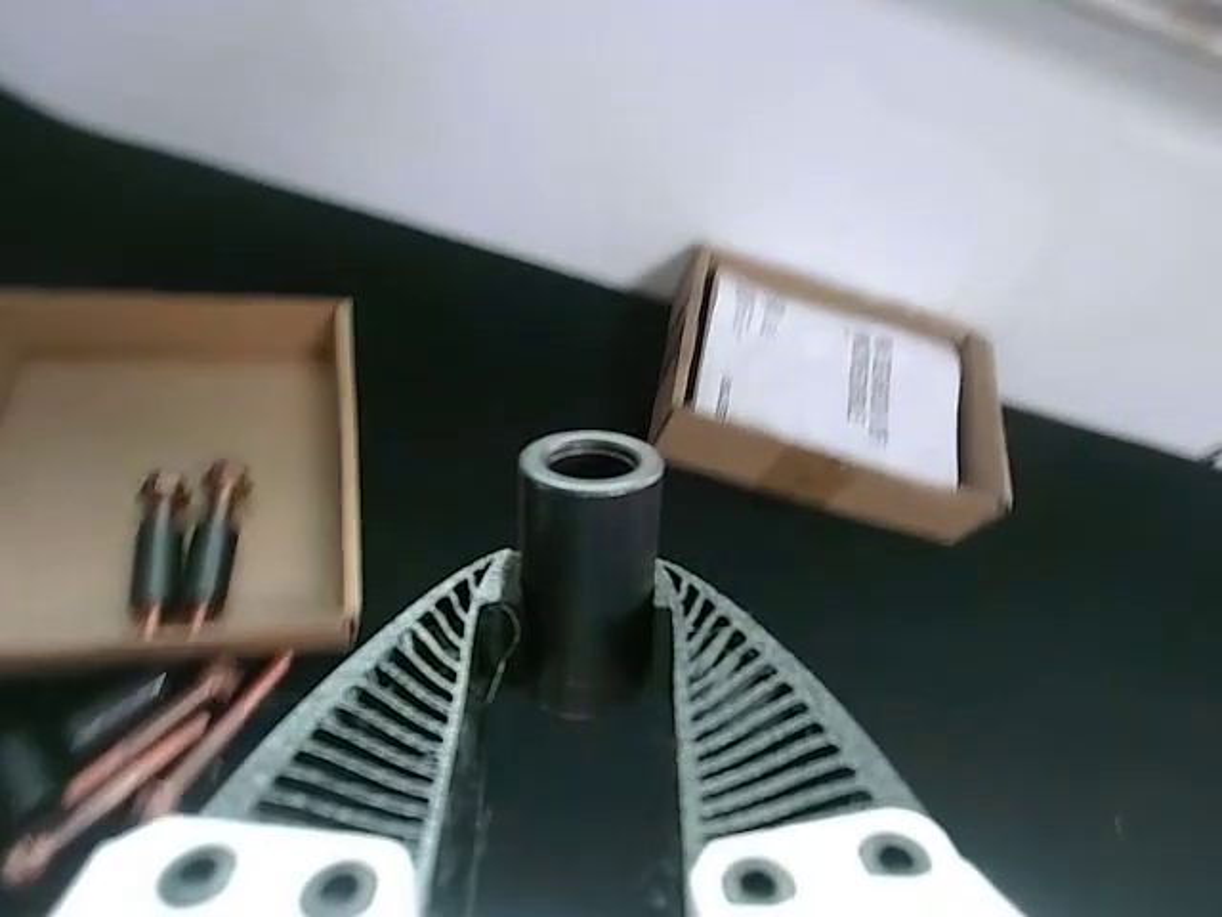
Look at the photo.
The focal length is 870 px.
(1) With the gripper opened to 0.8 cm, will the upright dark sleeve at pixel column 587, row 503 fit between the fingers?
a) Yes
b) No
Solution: b
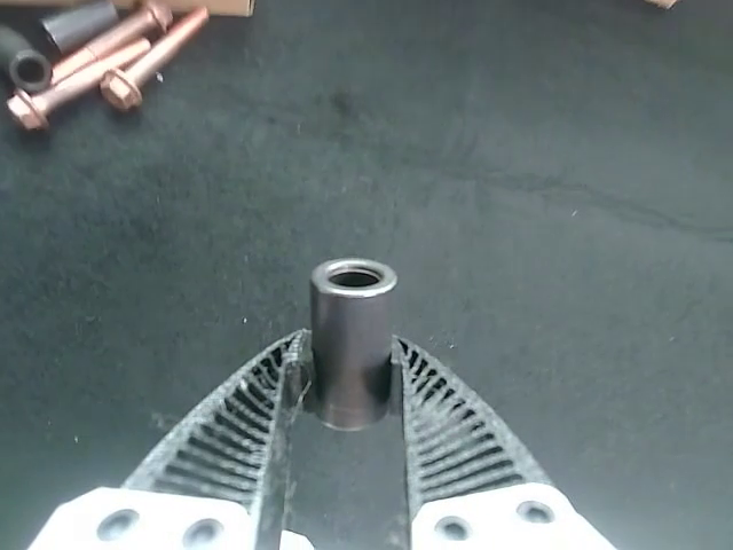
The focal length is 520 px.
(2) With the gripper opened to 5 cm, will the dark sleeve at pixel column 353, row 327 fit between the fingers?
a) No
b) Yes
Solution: b
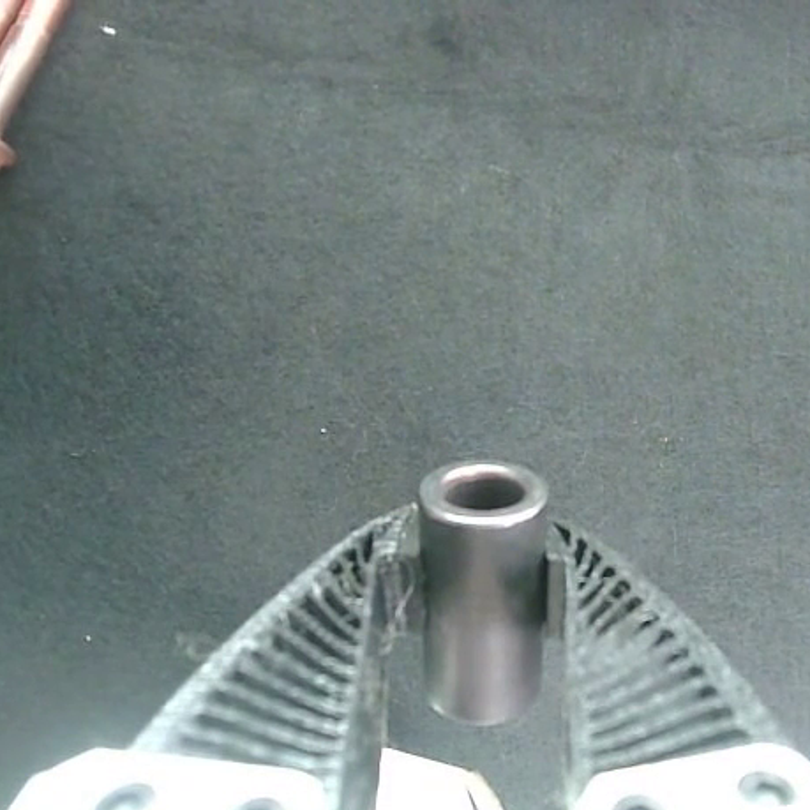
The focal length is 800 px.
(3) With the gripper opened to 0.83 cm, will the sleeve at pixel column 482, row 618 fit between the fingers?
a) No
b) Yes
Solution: a
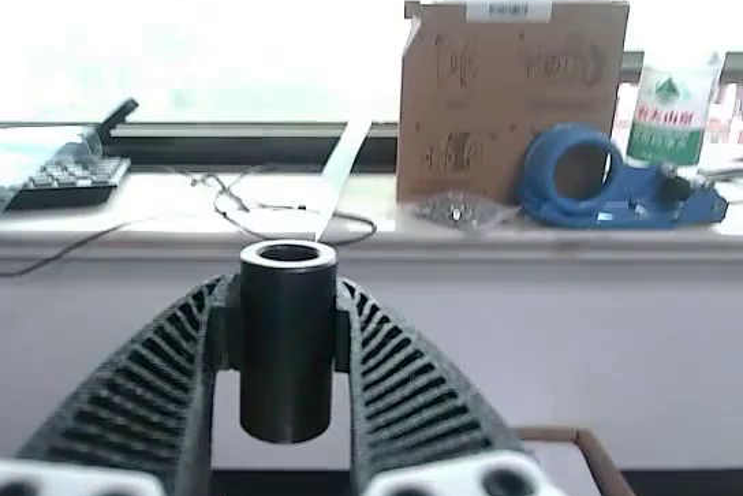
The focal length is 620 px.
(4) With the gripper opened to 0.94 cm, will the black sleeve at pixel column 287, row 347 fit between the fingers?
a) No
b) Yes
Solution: a
